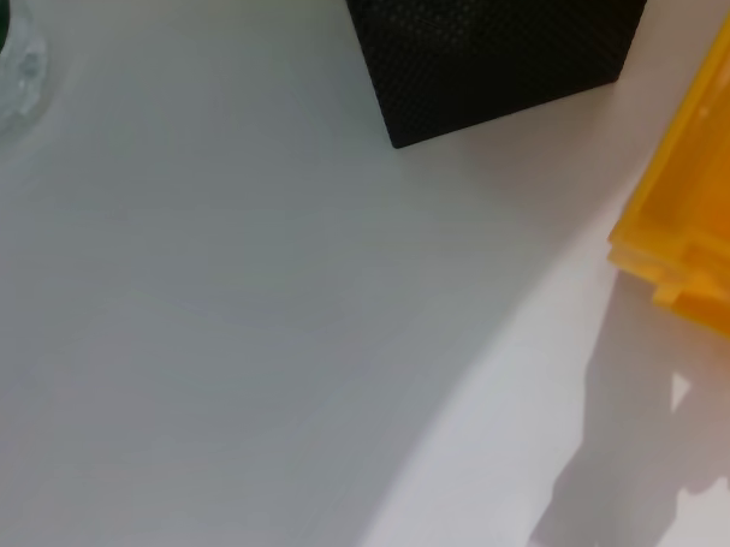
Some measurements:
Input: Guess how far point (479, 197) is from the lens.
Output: 219 mm.
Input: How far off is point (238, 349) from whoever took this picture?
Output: 219 mm.
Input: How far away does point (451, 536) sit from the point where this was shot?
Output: 198 mm.
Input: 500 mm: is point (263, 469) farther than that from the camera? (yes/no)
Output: No.
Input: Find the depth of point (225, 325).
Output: 222 mm.
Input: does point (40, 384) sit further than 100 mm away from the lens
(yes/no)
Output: Yes.
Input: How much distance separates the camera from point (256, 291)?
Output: 223 mm.
